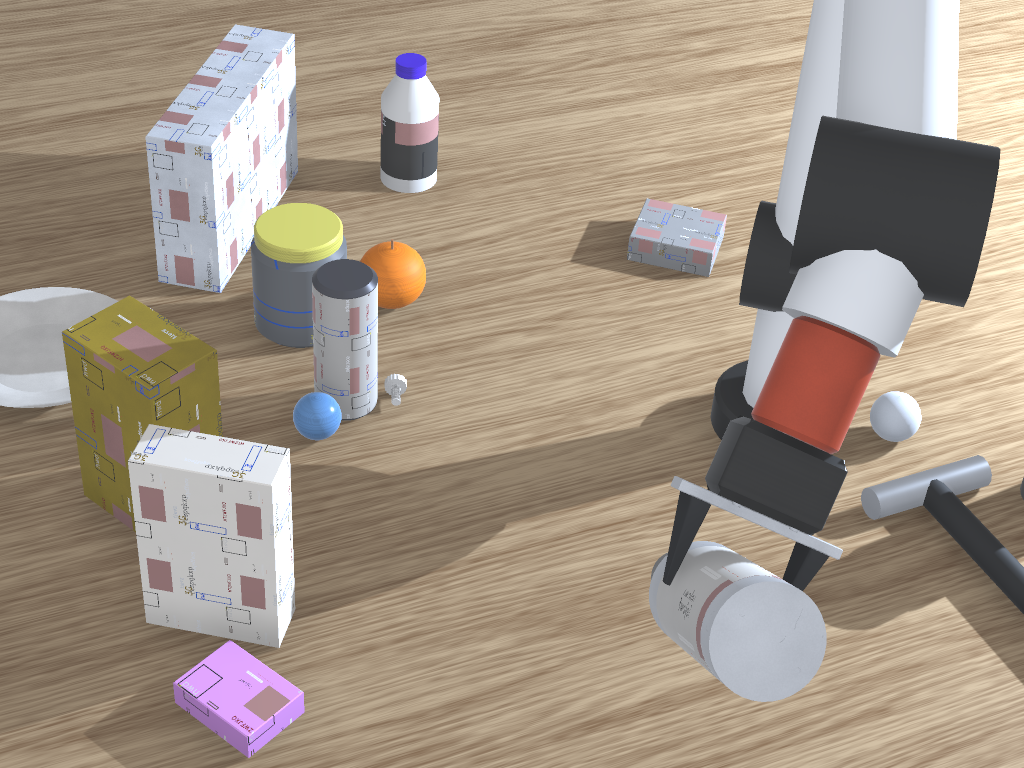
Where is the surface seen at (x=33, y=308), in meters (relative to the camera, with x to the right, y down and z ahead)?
(-0.426, -0.067, 1.506)

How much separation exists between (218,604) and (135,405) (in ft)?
0.507

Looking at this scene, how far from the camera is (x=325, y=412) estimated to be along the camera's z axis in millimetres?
1381

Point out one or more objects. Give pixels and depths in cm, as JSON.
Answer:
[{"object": "jar", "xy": [291, 268], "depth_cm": 144.3}, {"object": "ball", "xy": [895, 416], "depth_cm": 141.7}]

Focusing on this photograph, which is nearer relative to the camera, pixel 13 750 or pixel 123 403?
pixel 13 750

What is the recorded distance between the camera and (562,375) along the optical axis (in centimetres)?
149.1

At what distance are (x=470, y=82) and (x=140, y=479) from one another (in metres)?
0.874

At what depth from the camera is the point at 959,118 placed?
1.893 meters

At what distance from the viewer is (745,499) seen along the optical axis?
87.5cm

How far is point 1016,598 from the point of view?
1.285 meters

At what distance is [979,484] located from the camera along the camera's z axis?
4.554 feet

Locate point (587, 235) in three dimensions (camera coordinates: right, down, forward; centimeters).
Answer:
(7.4, -14.6, 166.7)

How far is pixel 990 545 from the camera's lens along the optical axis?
1314 mm

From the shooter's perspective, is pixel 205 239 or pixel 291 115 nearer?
pixel 205 239

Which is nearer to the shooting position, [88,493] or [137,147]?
[88,493]

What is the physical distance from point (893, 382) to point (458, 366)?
0.388m

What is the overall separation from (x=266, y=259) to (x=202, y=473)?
14.13 inches

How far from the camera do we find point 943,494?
1.358 meters
